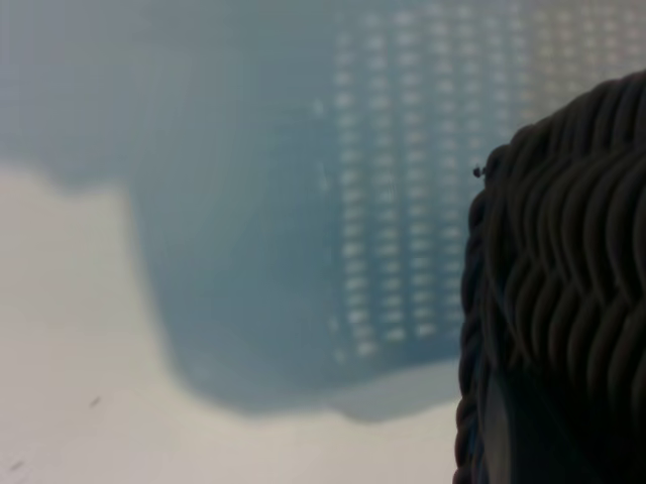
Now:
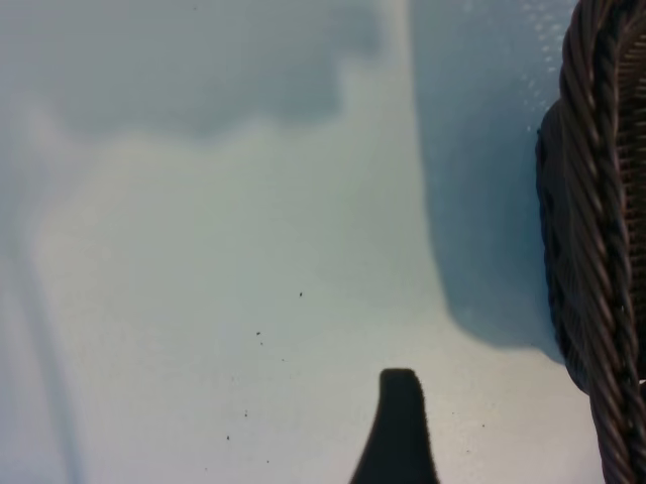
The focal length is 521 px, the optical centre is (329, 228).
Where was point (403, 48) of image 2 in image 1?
[348, 52]
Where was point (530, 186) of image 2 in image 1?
[463, 243]
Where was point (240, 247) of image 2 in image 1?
[90, 286]
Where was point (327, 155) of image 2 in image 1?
[233, 173]
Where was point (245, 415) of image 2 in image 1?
out of view
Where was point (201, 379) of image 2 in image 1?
out of view
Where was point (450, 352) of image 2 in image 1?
[349, 432]
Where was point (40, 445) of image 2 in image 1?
out of view
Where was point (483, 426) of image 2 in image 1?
out of view
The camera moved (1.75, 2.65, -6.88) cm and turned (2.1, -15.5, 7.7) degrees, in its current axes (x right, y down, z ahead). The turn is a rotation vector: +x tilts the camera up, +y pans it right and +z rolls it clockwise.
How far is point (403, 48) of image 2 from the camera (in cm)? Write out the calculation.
Same point in image 1: (348, 52)
Lens distortion: small
Without the rotation = (348, 52) rotated by (-2.1, 15.5, -7.7) degrees = (469, 56)
Parallax in x = 469 - 403 = 66 px
Pixels from centre = 469 - 329 = 140 px
Depth = (focal length * move right - pixels from centre * move ahead) / parallax = (521 * 1.75 - 140 * (-6.88)) / 66 = (911.75 - (-963.2)) / 66 = 1874.95 / 66 = 28.4 cm
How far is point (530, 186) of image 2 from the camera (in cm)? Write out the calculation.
Same point in image 1: (463, 243)
Lens distortion: small
Without the rotation = (463, 243) rotated by (-2.1, 15.5, -7.7) degrees = (631, 235)
Parallax in x = 631 - 530 = 101 px
Pixels from centre = 631 - 329 = 302 px
Depth = (focal length * move right - pixels from centre * move ahead) / parallax = (521 * 1.75 - 302 * (-6.88)) / 101 = (911.75 - (-2077.76)) / 101 = 2989.51 / 101 = 29.6 cm
